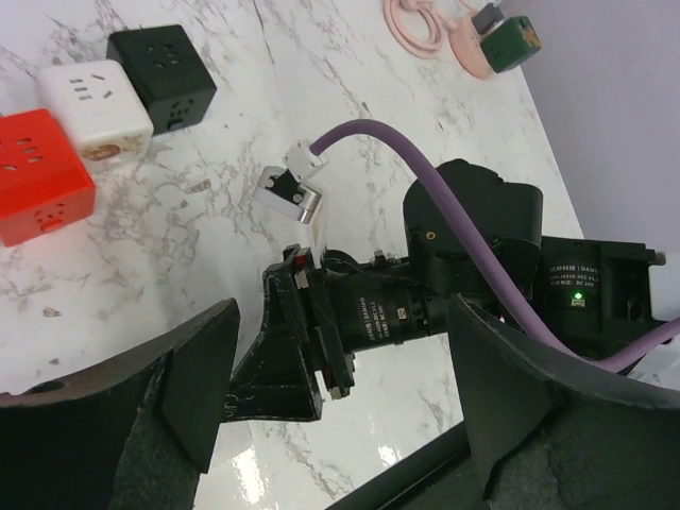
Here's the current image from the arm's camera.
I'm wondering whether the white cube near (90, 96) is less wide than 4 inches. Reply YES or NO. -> YES
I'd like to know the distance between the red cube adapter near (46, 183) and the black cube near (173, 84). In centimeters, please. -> 11.8 centimeters
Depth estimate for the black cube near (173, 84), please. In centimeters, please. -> 31.4 centimeters
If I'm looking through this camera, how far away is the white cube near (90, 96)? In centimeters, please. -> 28.1 centimeters
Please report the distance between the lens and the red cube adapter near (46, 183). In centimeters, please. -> 25.2 centimeters
